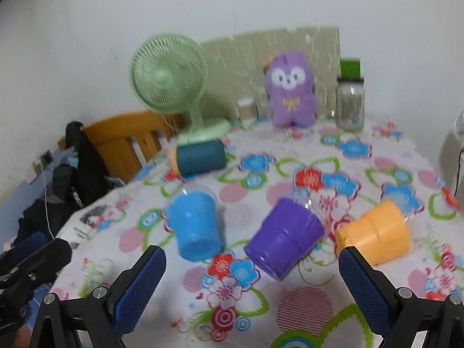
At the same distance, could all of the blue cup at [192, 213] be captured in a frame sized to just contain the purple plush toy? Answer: Yes
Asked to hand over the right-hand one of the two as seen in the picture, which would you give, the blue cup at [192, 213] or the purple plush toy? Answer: The purple plush toy
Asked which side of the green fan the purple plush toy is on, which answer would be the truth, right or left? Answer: Right
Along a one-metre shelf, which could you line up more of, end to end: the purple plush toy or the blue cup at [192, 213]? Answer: The blue cup
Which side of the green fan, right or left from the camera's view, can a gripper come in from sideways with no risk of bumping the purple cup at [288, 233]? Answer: Left
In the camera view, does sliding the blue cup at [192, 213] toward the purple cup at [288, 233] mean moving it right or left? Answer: Right
